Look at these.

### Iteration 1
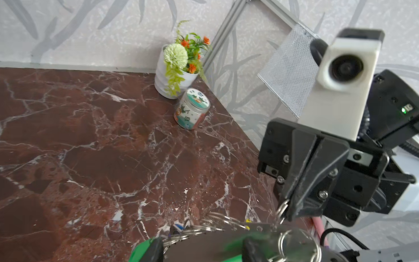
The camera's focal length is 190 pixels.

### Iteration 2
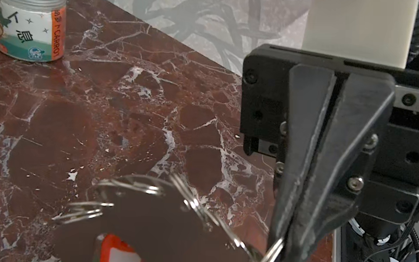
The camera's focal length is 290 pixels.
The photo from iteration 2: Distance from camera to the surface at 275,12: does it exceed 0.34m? yes
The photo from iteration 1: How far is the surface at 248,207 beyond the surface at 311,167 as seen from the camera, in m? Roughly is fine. 0.39
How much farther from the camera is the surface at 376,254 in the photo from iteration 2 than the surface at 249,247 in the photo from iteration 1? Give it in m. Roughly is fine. 0.28
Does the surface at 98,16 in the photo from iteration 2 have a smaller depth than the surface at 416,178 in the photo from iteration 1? no
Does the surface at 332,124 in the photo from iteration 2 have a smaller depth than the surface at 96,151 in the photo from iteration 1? yes
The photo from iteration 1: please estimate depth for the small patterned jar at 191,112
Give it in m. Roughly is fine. 0.55
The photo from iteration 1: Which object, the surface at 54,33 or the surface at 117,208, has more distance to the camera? surface at 54,33
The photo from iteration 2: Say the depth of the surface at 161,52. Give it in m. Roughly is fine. 0.60
